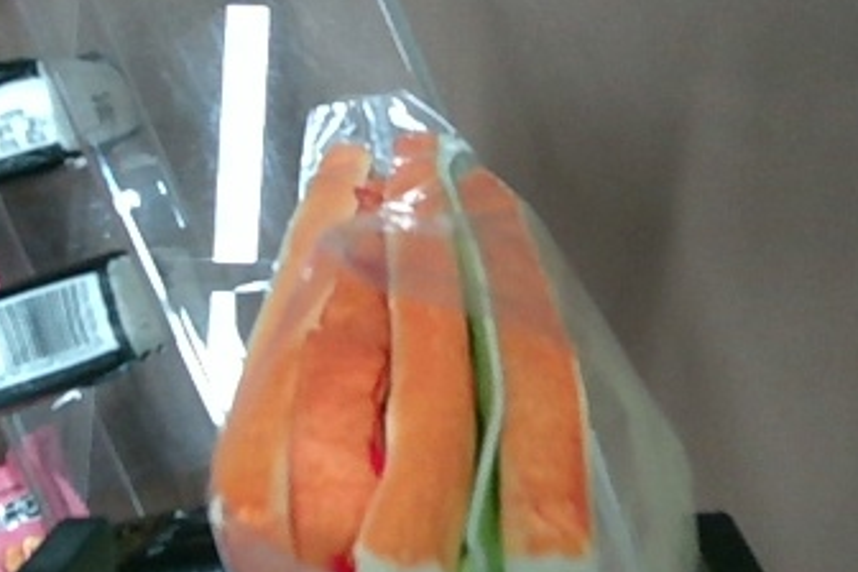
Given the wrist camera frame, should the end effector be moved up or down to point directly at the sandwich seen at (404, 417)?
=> up
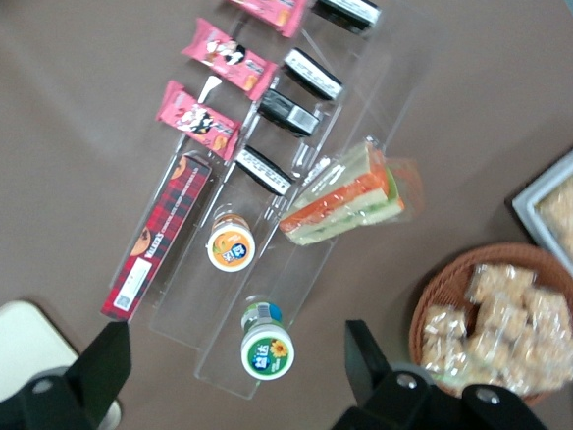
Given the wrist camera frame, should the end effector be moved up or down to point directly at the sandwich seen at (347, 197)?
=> up
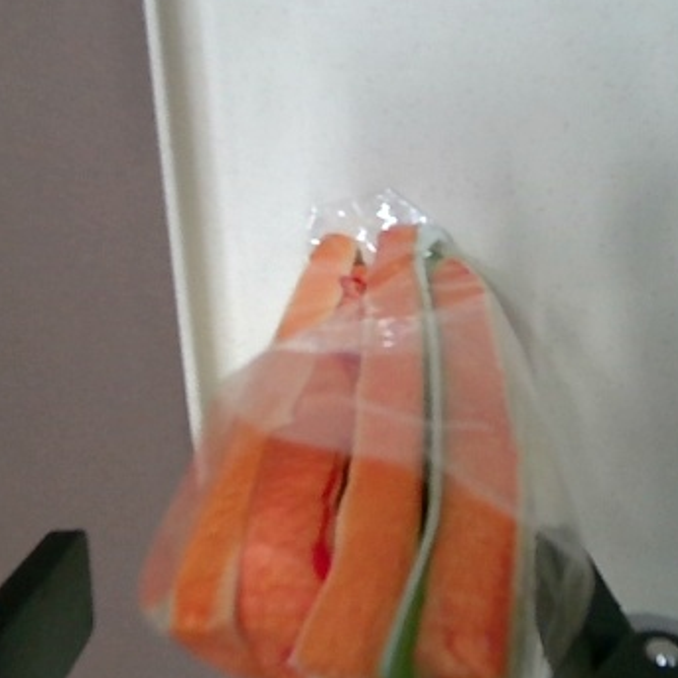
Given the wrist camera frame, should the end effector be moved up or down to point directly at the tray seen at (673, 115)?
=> up
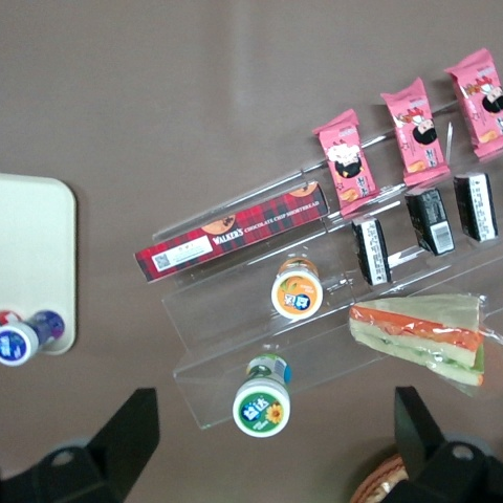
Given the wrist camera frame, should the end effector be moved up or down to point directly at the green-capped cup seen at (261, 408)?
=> down
